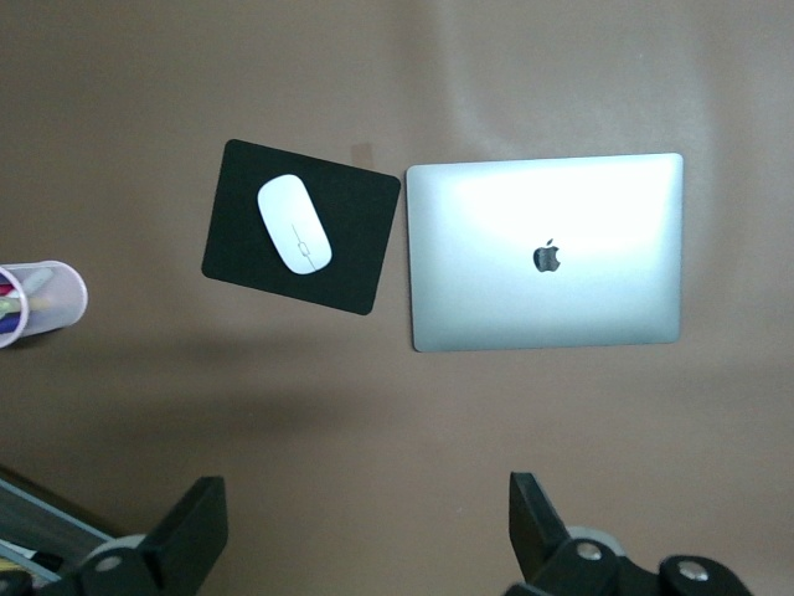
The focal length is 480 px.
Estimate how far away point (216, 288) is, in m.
0.564
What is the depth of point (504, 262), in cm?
54.2
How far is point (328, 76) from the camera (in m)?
0.531
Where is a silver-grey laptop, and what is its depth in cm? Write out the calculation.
Position in the image: (539, 253)
Edges: (409, 258), (680, 247)
Apparent size = √((680 - 409)² + (258 - 247)²) = 271 px
True size ≈ 30.4 cm
Distance = focal length × true size / apparent size = 480 × 30.4 / 271 = 53.8 cm
